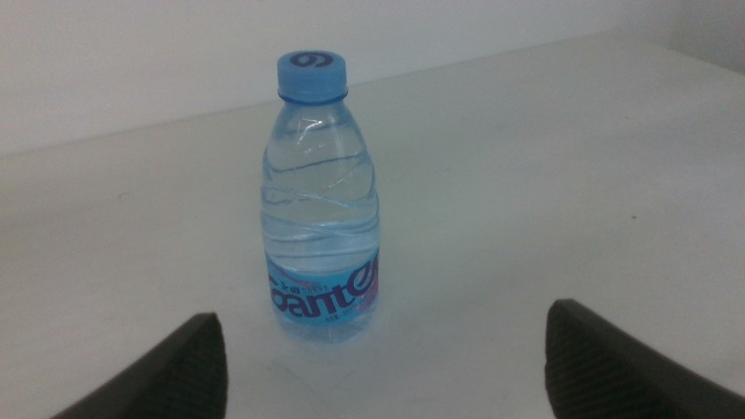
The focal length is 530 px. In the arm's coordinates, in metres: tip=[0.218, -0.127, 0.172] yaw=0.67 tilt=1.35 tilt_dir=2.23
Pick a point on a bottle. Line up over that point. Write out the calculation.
Bottle: pixel (323, 198)
Spot straight below the gripper: below the image
Error right in the image ~ -0.026 m
Error up in the image ~ 0.134 m
Image right, in the arm's axes = (cos(yaw), sin(yaw)) = (cos(0.67), sin(0.67)) = (0.784, 0.621)
Image up, in the arm's axes = (-sin(yaw), cos(yaw)) = (-0.621, 0.784)
Move = error right * image right + error up * image up = -0.026 * (0.784, 0.621) + 0.134 * (-0.621, 0.784) = (-0.104, 0.089) m
New position = tip + move = (0.218, -0.127) + (-0.104, 0.089) = (0.114, -0.038) m
Distance to move = sqrt((-0.104)**2 + 0.089**2) = 0.137 m
Lined up to begin with (within 0.02 m)? 0.137 >= 0.02, so no
